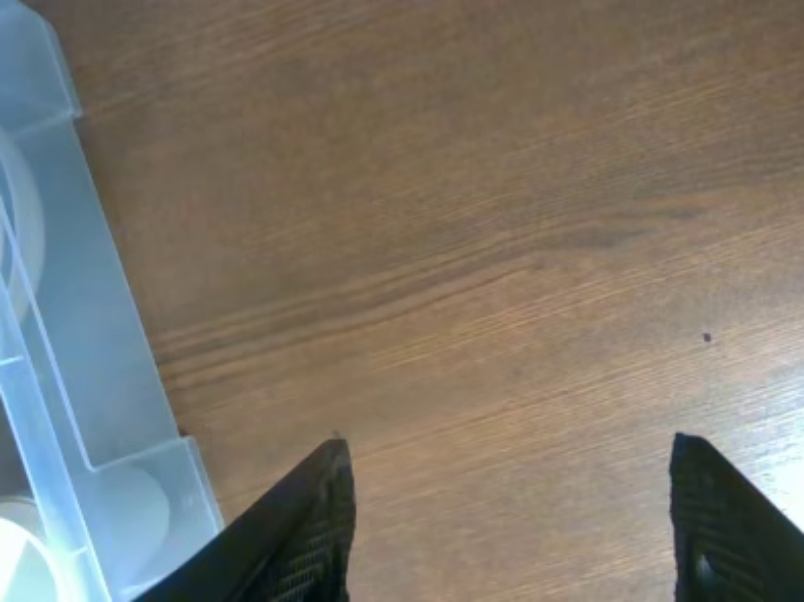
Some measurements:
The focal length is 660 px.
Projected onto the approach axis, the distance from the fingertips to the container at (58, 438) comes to 5.3 in.
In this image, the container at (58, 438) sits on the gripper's left.
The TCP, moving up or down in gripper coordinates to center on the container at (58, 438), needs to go 4.5 in down.
